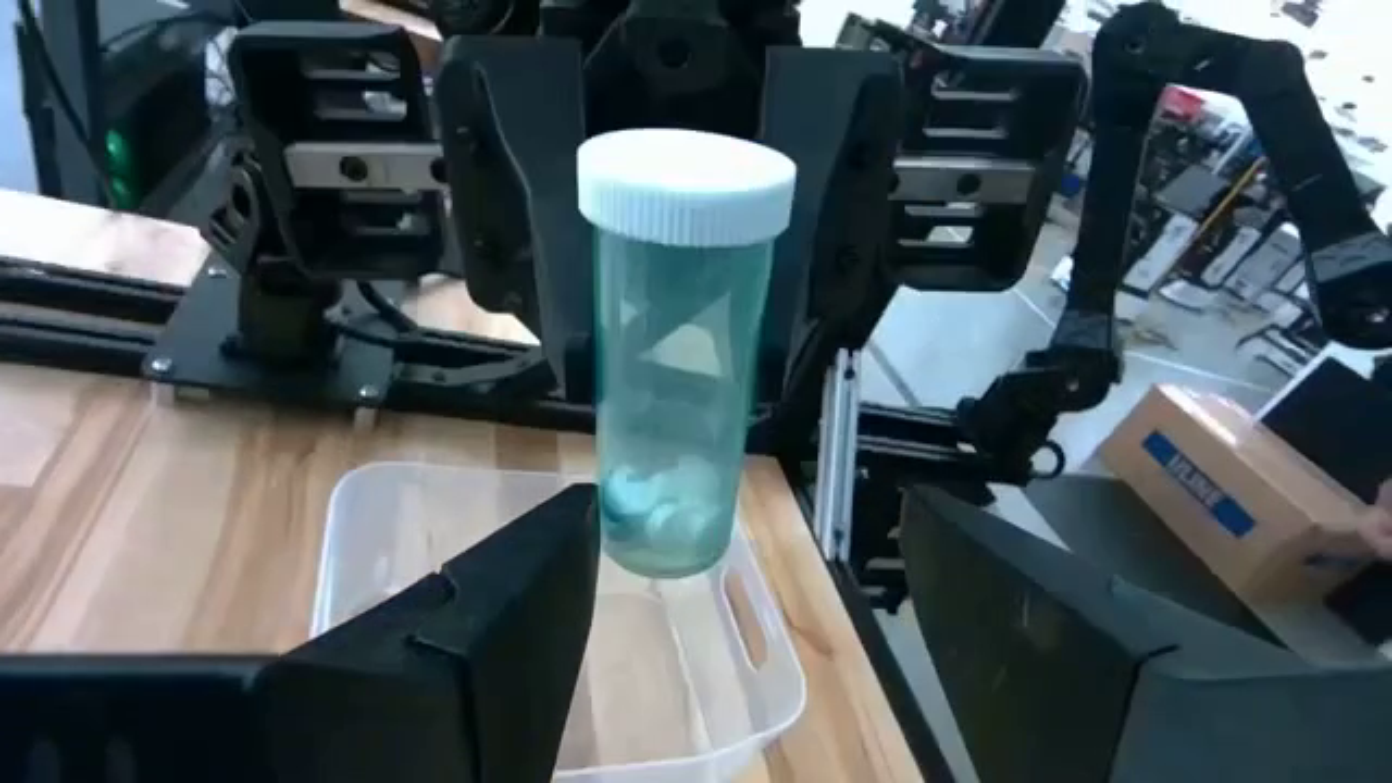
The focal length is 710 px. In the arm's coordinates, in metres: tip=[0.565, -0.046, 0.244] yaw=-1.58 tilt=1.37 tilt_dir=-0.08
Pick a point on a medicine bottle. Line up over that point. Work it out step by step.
Medicine bottle: pixel (679, 346)
Spot straight below the gripper: below the picture
Offset right in the picture ≈ -0.022 m
Offset up in the picture ≈ 0.002 m
Picture right, in the arm's axes = (cos(yaw), sin(yaw)) = (cos(-1.58), sin(-1.58)) = (-0.009, -1.000)
Picture up, in the arm's axes = (-sin(yaw), cos(yaw)) = (1.000, -0.009)
Move = offset right × picture right + offset up × picture up = -0.022 × (-0.009, -1.000) + 0.002 × (1.000, -0.009) = (0.002, 0.022) m
Target = tip + move = (0.565, -0.046) + (0.002, 0.022) = (0.567, -0.024) m
Length of the move = √(0.002² + 0.022²) = 0.022 m
Lined up before the move (within 0.02 m)? 0.022 ≥ 0.02, so no
